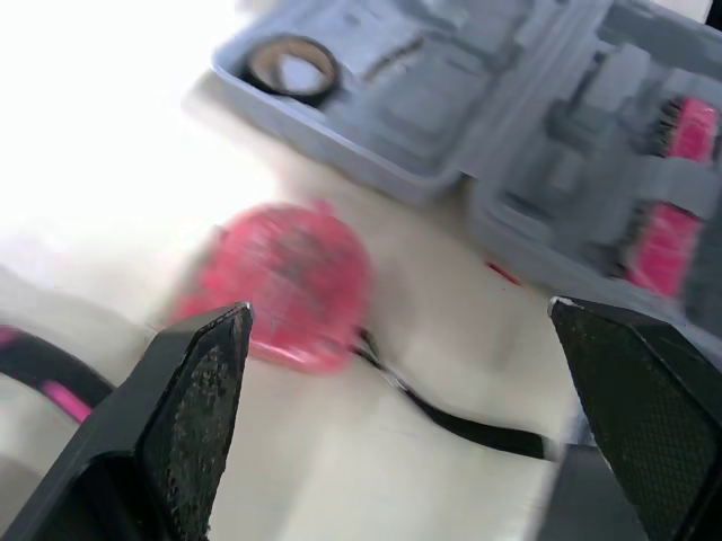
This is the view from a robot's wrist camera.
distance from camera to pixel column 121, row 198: 169 millimetres
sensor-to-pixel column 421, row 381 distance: 147 millimetres
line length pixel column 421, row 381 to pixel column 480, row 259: 57 millimetres
